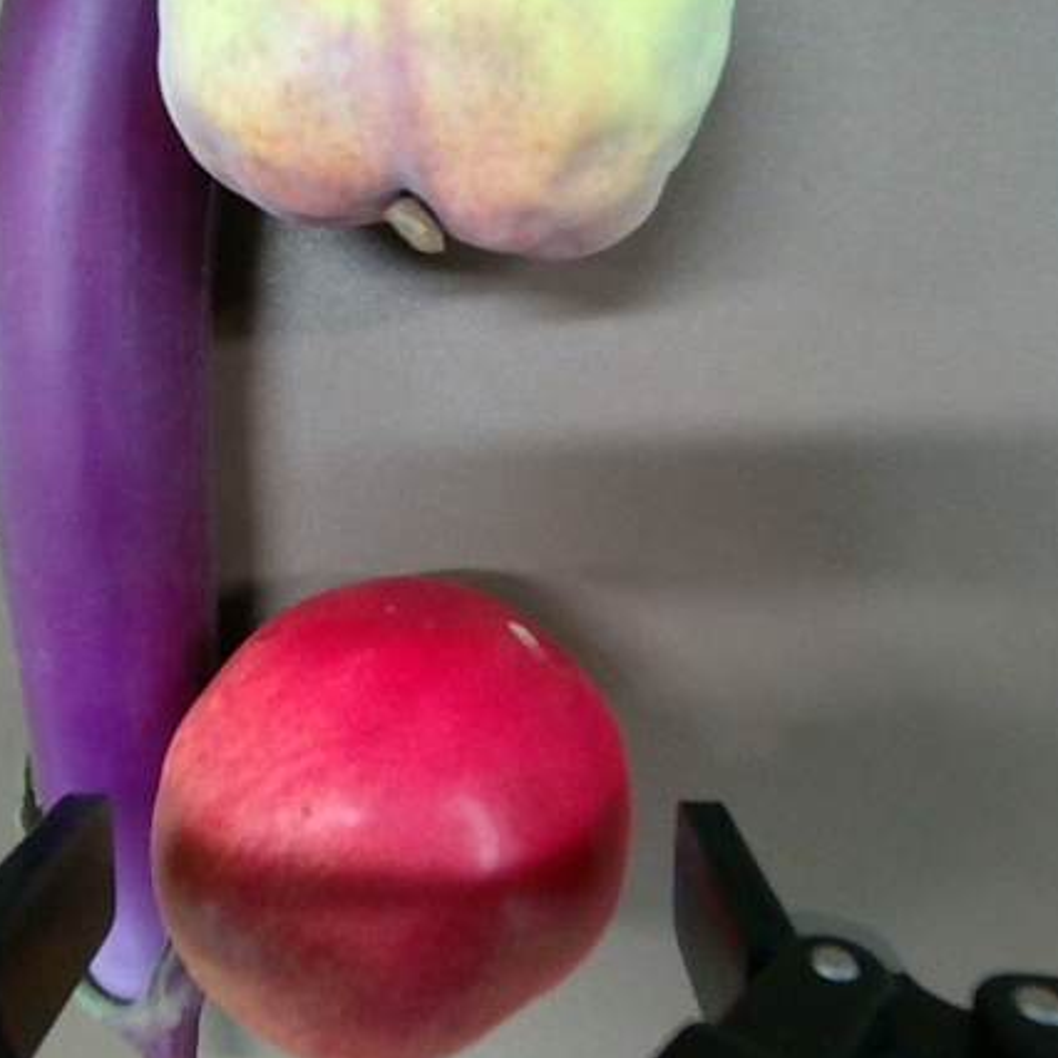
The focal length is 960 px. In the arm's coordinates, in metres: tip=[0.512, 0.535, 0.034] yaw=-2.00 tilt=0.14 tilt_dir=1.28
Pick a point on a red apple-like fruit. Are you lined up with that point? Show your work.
Red apple-like fruit: pixel (391, 843)
Spot straight below the gripper: (402, 823)
Error right in the picture ≈ 0.004 m
Error up in the picture ≈ 0.011 m (measured in the arm's xy plane; from this camera angle, the point appears below the landing spot)
Picture right, in the arm's axes = (cos(yaw), sin(yaw)) = (cos(-2.00), sin(-2.00)) = (-0.416, -0.909)
Picture up, in the arm's axes = (-sin(yaw), cos(yaw)) = (0.909, -0.416)
Move = error right × picture right + error up × picture up = 0.004 × (-0.416, -0.909) + 0.011 × (0.909, -0.416) = (0.008, -0.008) m
Goal = tip + move = (0.512, 0.535) + (0.008, -0.008) = (0.520, 0.527) m
Length of the move = √(0.008² + (-0.008)²) = 0.011 m
Lined up (within 0.02 m)? 0.011 < 0.02, so yes
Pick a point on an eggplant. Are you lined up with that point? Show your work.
Eggplant: pixel (93, 194)
Spot straight below the gripper: (402, 823)
Error right in the picture ≈ -0.046 m
Error up in the picture ≈ 0.105 m
Picture right, in the arm's axes = (cos(yaw), sin(yaw)) = (cos(-2.00), sin(-2.00)) = (-0.416, -0.909)
Picture up, in the arm's axes = (-sin(yaw), cos(yaw)) = (0.909, -0.416)
Move = error right × picture right + error up × picture up = -0.046 × (-0.416, -0.909) + 0.105 × (0.909, -0.416) = (0.115, -0.002) m
Goal = tip + move = (0.512, 0.535) + (0.115, -0.002) = (0.627, 0.533) m
Length of the move = √(0.115² + (-0.002)²) = 0.115 m
Lined up (within 0.02 m)? 0.115 ≥ 0.02, so no
